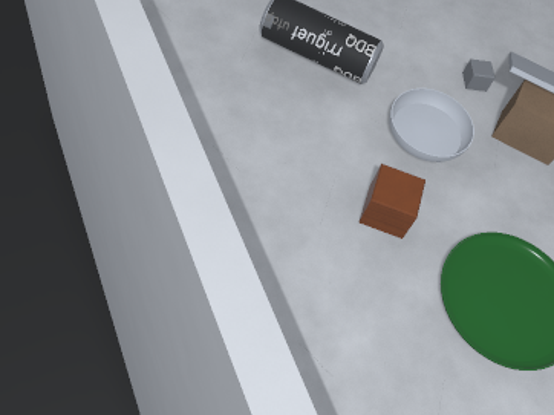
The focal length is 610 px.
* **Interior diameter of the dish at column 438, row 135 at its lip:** 9cm
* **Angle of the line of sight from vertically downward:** 31°
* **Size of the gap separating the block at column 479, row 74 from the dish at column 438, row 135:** 5cm
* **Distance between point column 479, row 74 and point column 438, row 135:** 10cm
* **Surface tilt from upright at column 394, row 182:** 90°
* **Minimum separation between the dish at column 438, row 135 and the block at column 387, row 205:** 5cm
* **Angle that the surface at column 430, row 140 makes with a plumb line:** 90°
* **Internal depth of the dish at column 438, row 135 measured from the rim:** 2cm
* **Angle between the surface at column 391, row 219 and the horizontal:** 90°
